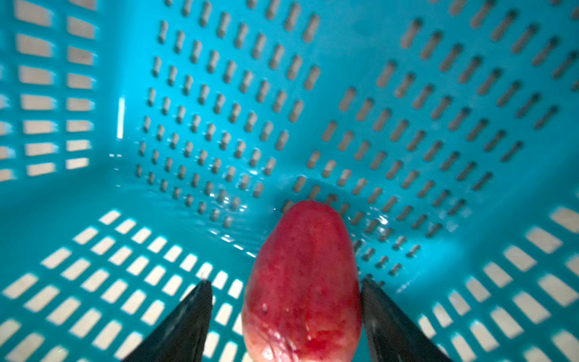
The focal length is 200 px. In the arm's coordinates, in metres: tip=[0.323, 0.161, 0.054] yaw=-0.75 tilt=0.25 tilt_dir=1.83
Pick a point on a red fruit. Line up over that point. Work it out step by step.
Red fruit: pixel (302, 282)
Where the gripper would land: (283, 294)
Offset right in the picture ≈ 0.009 m
Offset up in the picture ≈ 0.007 m
Picture right, in the arm's axes = (cos(yaw), sin(yaw)) = (cos(-0.75), sin(-0.75)) = (0.732, -0.682)
Picture up, in the arm's axes = (-sin(yaw), cos(yaw)) = (0.682, 0.732)
Move = offset right · picture right + offset up · picture up = 0.009 · (0.732, -0.682) + 0.007 · (0.682, 0.732) = (0.011, -0.001) m
New position = tip + move = (0.323, 0.161) + (0.011, -0.001) = (0.334, 0.160) m
Distance to move = √(0.011² + (-0.001)²) = 0.011 m
Lined up to begin with (within 0.02 m)? 0.011 < 0.02, so yes
